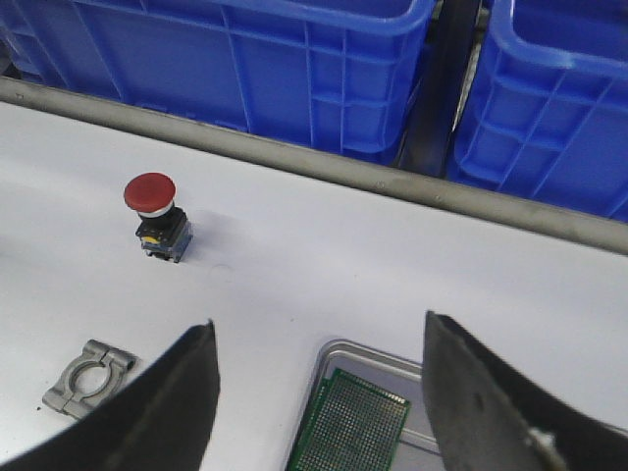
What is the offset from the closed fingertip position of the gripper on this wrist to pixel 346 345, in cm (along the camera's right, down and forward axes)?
(2.4, 6.0, 25.0)

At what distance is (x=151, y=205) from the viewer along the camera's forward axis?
14.28 inches

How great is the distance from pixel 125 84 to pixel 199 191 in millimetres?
128

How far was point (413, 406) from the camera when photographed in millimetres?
347

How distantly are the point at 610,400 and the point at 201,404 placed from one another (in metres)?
0.360

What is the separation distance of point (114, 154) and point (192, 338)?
0.439 metres

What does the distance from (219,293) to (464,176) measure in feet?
0.781

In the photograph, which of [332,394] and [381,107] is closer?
[332,394]

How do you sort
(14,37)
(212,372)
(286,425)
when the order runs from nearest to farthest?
1. (212,372)
2. (286,425)
3. (14,37)

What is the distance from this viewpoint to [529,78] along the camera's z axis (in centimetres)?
32.3

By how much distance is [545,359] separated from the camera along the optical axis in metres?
0.370

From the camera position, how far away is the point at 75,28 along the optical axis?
0.423 meters

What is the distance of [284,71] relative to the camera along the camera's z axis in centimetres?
38.7

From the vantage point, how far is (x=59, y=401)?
33.6cm

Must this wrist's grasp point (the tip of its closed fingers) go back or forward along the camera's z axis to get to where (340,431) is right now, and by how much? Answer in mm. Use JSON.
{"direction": "forward", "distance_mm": 219}

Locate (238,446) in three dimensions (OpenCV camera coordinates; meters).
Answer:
(-0.049, 0.151, 0.331)

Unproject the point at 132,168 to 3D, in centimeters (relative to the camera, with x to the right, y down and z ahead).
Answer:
(-17.7, -5.6, 48.3)

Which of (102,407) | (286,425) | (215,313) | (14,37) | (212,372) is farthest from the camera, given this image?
(14,37)

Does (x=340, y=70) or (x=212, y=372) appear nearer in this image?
(x=212, y=372)

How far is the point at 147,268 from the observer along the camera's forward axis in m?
0.415

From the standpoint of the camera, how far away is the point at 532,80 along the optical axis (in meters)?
0.323

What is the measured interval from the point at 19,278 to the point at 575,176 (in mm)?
463

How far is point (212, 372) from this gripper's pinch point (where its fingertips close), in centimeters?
2.6

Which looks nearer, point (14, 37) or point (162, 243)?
point (162, 243)

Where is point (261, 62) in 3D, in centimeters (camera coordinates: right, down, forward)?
(-3.9, -12.9, 38.6)

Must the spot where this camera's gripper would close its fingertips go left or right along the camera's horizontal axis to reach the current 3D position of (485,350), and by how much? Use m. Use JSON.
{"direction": "right", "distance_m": 0.031}

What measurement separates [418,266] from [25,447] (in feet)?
1.053
